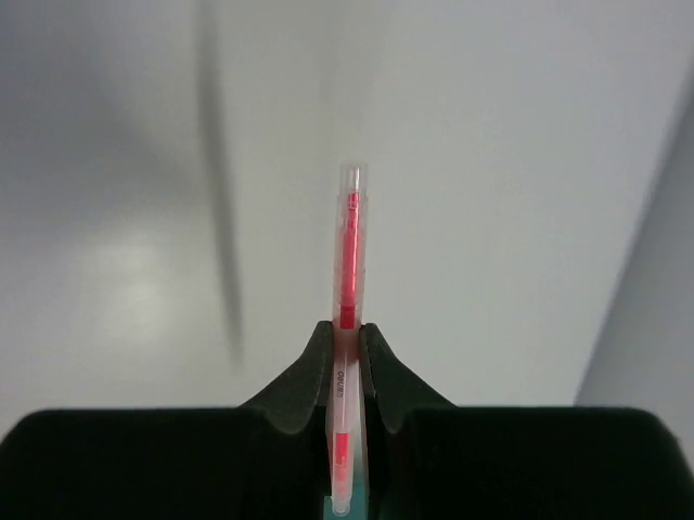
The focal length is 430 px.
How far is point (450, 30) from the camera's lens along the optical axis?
9.71 inches

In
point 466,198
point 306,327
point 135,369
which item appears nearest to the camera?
point 135,369

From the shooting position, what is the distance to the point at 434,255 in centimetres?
31.6

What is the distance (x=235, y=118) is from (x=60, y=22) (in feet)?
0.23

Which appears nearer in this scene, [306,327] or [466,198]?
[306,327]

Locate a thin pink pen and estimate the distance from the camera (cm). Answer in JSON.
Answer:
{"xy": [350, 238], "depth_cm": 12.7}

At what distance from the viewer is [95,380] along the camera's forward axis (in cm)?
20.4

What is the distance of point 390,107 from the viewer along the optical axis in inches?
9.57

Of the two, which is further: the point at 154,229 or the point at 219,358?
the point at 219,358

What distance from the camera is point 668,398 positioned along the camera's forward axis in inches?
23.00

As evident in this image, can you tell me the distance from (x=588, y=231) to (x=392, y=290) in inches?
10.67

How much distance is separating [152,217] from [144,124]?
0.04 metres

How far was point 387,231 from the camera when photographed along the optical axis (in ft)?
0.92

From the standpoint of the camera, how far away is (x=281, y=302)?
0.823 ft

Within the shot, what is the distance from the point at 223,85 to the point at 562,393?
0.60 metres

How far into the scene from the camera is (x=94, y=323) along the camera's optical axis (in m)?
0.19

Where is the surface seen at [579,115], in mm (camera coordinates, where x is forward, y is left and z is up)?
(357, -190, 127)

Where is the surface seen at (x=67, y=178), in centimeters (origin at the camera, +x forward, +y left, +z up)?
(16.7, 11.3, 3.4)
